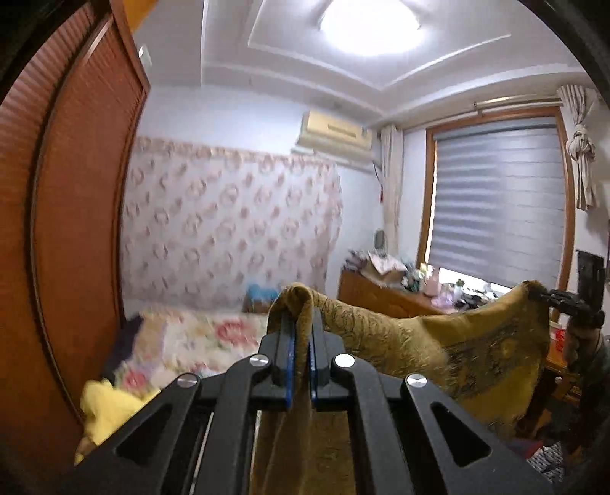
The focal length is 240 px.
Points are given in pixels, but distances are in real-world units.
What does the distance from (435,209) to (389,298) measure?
99.0cm

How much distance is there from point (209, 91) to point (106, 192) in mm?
1644

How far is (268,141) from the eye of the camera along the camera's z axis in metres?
2.073

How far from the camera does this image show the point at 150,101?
1.555 metres

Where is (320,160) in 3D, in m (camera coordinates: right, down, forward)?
(0.178, -0.958, 2.286)

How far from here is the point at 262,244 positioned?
2.229 metres

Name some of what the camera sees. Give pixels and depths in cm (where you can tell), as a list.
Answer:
- yellow garment (111, 407)
- tall reddish wardrobe (76, 190)
- floral cover (198, 339): 115.6 cm
- window blind (503, 198)
- mustard-gold cloth (458, 343)

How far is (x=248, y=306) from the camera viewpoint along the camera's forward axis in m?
2.129

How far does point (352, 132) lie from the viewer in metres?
2.207

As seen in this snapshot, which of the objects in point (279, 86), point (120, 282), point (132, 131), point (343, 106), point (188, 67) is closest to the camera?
point (132, 131)

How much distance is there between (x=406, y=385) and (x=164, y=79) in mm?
2580

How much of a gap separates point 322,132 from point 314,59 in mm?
775

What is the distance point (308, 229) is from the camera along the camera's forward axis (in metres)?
2.359

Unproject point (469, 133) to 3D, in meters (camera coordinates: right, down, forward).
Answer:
(1.545, -1.106, 1.546)

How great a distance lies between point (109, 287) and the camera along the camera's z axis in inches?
34.33

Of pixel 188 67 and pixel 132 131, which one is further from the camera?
pixel 188 67

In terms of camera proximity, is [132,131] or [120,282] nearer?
[132,131]

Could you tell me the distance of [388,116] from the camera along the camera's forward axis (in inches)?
80.95
